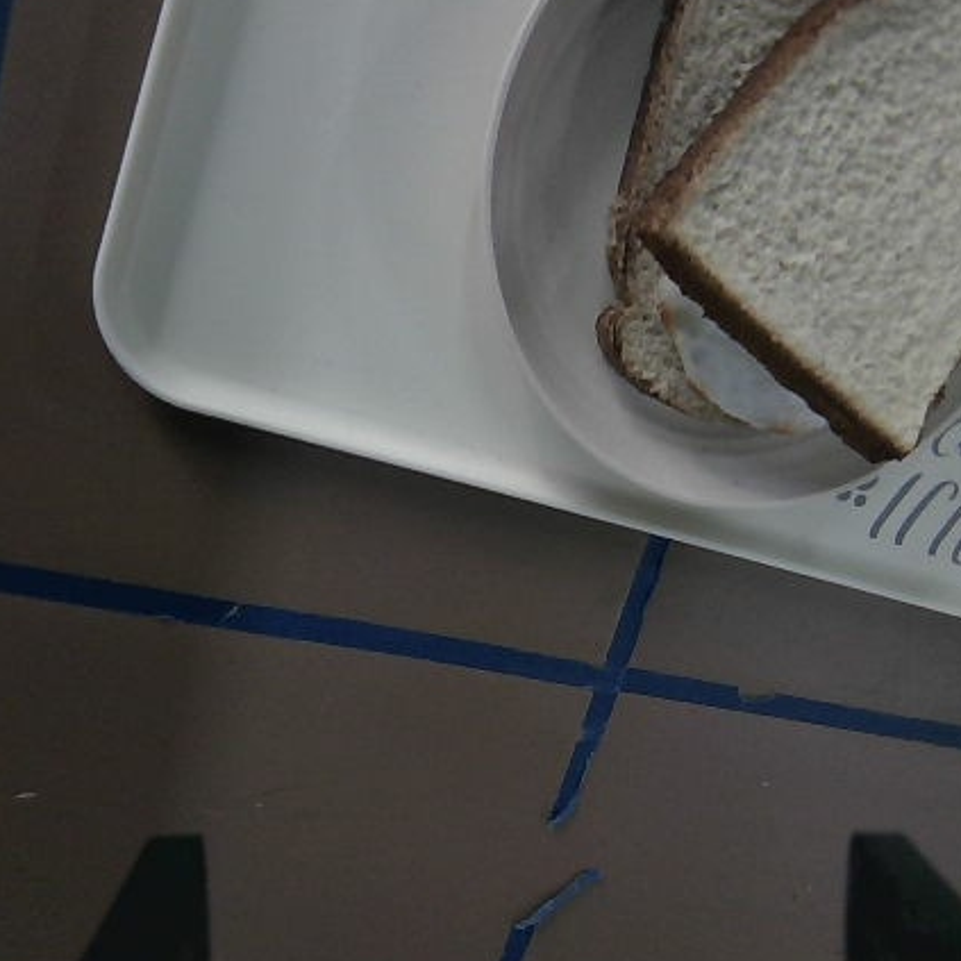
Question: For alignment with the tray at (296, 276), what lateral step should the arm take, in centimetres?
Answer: 5.4 left

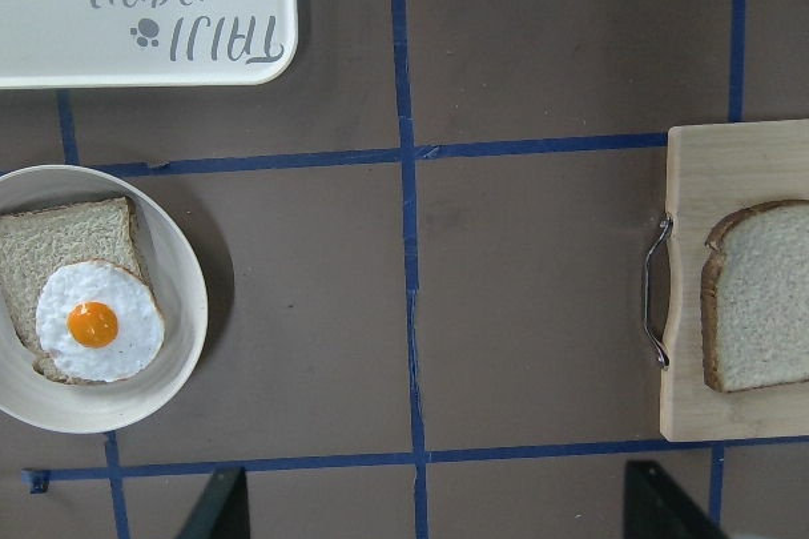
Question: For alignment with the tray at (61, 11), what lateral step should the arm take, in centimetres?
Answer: 24.1 left

